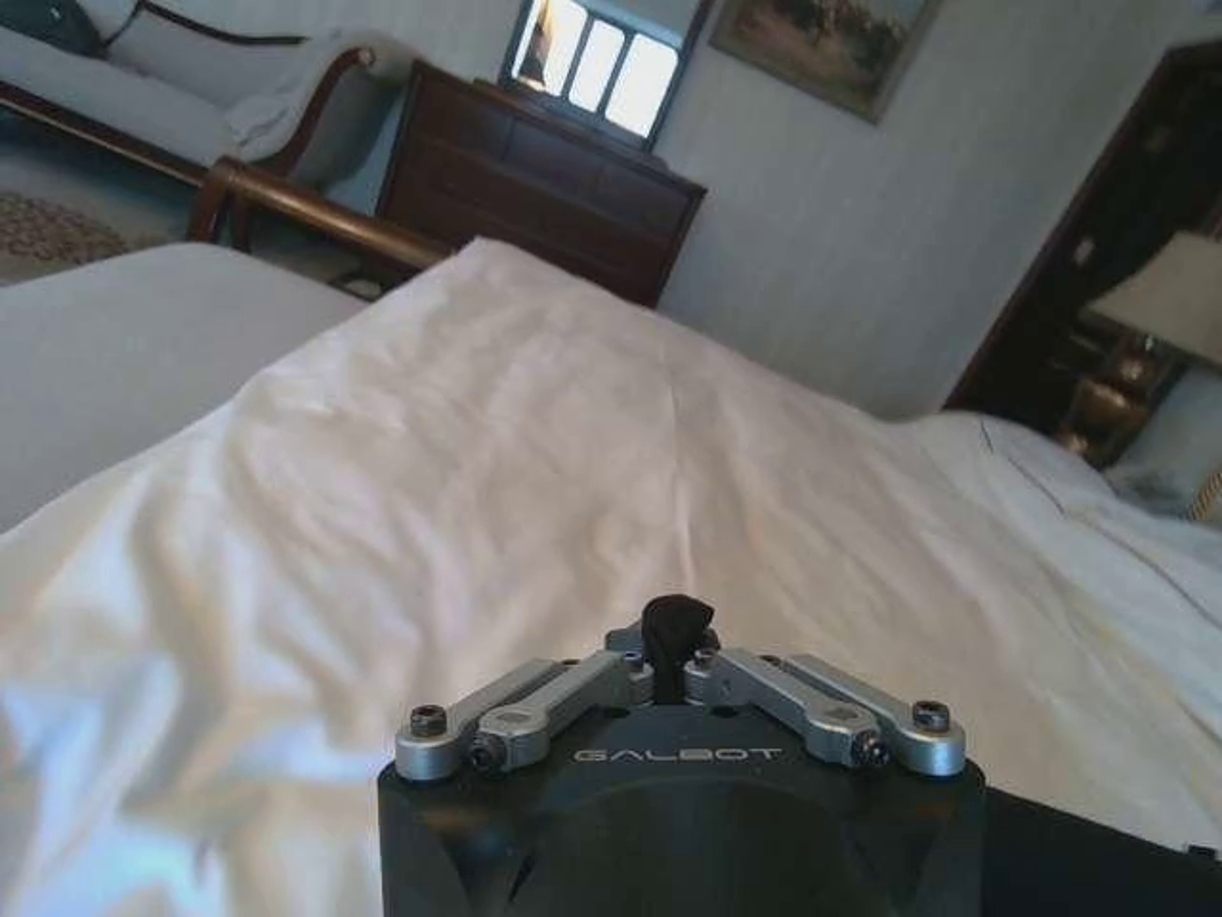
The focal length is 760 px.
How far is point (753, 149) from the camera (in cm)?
321.8
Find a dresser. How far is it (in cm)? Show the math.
Position in the image: (485, 163)
Opposite edges: (395, 141), (685, 232)
Span in pixels = √((685 − 395)² + (232 − 141)²) = 304 px
Real span ≈ 113.2 cm
Depth = focal length × real span / span in pixels = 760 × 113.2 / 304 = 283.0 cm
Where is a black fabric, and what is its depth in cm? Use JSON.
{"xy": [79, 39], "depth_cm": 280.9}
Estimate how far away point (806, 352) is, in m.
3.573
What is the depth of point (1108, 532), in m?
1.101
